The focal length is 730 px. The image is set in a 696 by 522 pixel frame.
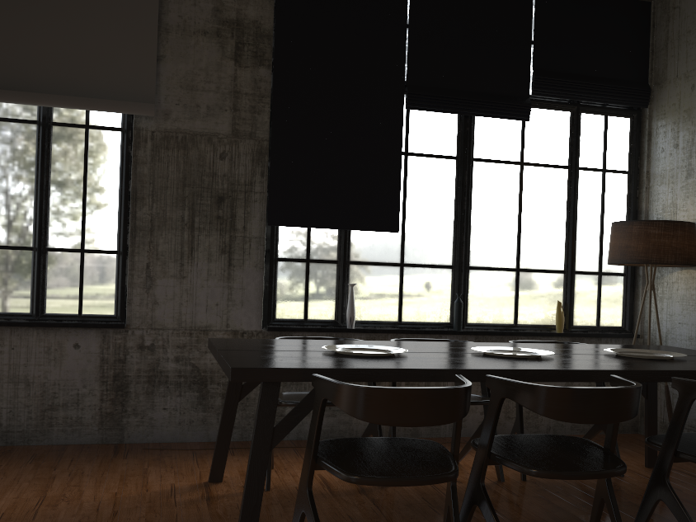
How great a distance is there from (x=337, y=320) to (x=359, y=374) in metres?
2.98

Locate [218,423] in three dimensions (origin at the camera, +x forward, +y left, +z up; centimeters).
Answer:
(627, 112, -140)

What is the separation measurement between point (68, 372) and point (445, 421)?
153 inches

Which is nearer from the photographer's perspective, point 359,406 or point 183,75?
point 359,406

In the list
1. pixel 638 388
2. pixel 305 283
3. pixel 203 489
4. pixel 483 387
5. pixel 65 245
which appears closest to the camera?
pixel 638 388

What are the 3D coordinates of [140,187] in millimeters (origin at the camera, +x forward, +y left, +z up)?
(6136, 1735, 613)

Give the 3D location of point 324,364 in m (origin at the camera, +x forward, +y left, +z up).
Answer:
(3.76, 0.12, -0.54)

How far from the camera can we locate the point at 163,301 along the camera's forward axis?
6.17m

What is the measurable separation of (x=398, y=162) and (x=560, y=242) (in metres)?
1.86

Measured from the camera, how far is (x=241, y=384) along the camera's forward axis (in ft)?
16.4

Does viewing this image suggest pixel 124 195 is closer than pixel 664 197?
Yes

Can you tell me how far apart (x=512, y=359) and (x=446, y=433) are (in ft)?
8.68

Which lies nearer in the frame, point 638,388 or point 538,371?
point 638,388

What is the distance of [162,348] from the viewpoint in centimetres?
616

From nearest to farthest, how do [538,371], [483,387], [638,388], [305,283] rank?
[638,388] → [538,371] → [483,387] → [305,283]

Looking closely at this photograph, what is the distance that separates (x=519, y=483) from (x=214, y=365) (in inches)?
106

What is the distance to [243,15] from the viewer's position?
6.38 m

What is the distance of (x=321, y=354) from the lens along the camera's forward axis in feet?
14.0

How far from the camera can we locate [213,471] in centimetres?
502

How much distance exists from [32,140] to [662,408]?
20.3ft

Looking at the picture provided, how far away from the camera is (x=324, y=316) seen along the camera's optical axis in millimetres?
6626

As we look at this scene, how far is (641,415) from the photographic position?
7307 millimetres

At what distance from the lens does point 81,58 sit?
600 cm
